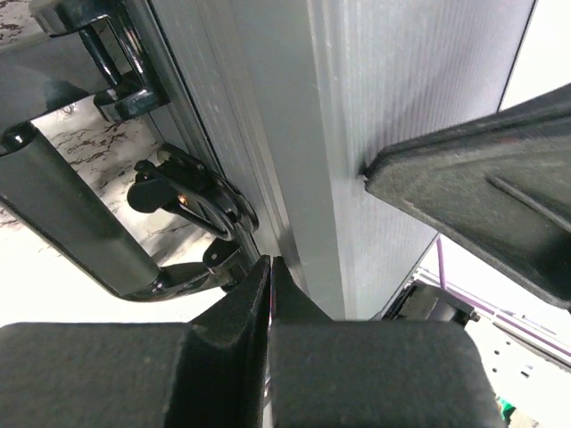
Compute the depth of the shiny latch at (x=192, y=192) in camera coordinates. Roughly 5.3 in from the viewpoint.
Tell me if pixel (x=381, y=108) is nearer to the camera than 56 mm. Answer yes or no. no
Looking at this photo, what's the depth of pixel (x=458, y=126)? 4.3 in, roughly.
